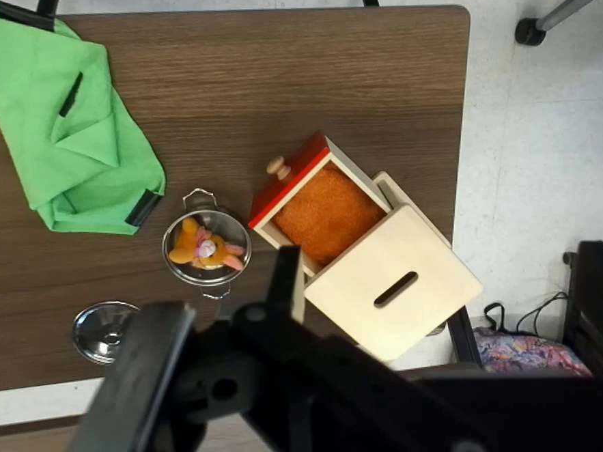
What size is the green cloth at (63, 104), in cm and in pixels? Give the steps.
Actual size ≈ 22.1 cm
Opposite edges: (34, 27), (113, 233)
Size in pixels = sqrt((113 - 34)^2 + (233 - 27)^2) = 221 px
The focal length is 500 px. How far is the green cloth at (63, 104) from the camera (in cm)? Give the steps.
Distance from the camera = focal length * actual size / size in pixels = 500 * 22.1 / 221 = 50.0 cm
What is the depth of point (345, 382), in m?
0.085
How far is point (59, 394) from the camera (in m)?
1.408
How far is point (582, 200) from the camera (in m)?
1.450
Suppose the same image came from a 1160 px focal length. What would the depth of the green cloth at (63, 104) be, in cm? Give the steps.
Distance from the camera = focal length * actual size / size in pixels = 1160 * 22.1 / 221 = 116.0 cm
